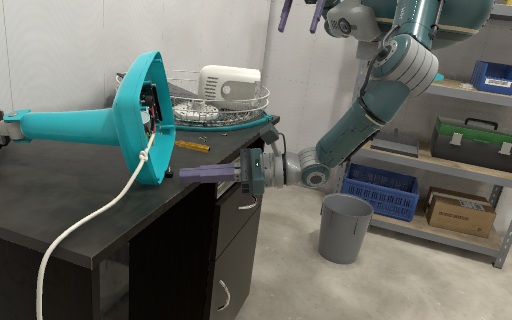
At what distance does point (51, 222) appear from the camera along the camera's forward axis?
55.4 centimetres

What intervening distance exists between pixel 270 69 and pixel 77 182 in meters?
1.981

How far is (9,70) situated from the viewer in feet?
2.773

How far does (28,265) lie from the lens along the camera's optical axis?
58.7cm

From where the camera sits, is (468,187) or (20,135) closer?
(20,135)

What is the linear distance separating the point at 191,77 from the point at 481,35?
1.568 m

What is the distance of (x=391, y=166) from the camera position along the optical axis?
2.452 metres

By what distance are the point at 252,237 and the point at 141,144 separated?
0.804 meters

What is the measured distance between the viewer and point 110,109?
0.703 meters

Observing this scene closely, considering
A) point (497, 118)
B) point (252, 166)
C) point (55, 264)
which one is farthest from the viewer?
point (497, 118)

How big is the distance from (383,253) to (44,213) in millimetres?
1772

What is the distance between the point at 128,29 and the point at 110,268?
2.642ft

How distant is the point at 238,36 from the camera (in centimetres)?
202.9

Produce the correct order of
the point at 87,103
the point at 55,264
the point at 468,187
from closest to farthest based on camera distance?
the point at 55,264 → the point at 87,103 → the point at 468,187

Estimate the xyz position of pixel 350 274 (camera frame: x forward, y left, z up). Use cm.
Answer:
(180.7, -43.2, -52.4)

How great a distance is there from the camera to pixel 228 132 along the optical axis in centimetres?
106.8

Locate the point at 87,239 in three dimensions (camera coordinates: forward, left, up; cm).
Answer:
(52.6, 22.5, -10.6)

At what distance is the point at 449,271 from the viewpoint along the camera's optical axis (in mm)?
1929

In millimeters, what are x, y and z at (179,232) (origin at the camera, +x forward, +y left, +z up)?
(1037, 201, -190)

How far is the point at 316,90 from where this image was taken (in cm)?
246.5

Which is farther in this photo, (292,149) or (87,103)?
(292,149)

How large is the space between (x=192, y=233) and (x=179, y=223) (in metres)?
0.043

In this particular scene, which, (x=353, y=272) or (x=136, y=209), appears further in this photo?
(x=353, y=272)
